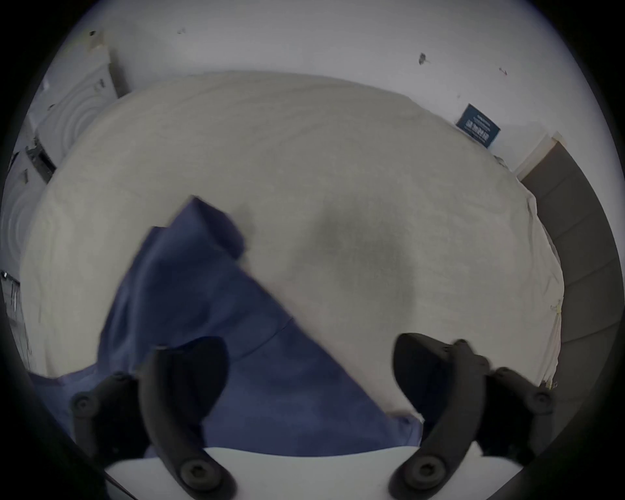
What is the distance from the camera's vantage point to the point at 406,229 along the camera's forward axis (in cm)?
18.5

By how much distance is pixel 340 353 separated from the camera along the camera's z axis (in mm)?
131

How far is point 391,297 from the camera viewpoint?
0.153 metres

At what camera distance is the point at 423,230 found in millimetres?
188

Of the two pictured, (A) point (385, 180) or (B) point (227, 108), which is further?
(B) point (227, 108)

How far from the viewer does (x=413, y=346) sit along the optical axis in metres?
0.076

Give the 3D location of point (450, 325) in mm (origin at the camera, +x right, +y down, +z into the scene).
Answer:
(142, 77, 147)

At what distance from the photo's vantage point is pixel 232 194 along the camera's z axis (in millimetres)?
176

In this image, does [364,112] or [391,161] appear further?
[364,112]

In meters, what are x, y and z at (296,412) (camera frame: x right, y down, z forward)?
(-0.012, 0.124, 0.106)

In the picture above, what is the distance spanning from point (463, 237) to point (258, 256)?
25.2 cm

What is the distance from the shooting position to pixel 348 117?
278 millimetres

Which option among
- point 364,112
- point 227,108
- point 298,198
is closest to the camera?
point 298,198

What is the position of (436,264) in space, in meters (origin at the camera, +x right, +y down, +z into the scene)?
(0.134, 0.015, 0.172)

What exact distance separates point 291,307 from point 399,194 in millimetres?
180

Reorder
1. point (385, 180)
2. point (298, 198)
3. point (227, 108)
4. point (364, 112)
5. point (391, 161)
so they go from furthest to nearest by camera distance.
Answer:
point (364, 112) > point (227, 108) > point (391, 161) > point (385, 180) > point (298, 198)

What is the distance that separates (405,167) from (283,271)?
228 millimetres

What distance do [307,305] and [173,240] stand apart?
10.9 cm

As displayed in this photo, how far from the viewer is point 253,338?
126 millimetres

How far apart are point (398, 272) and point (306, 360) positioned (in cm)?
11.4

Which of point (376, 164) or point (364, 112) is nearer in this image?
point (376, 164)

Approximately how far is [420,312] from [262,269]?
0.493 ft

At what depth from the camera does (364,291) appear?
15.3cm
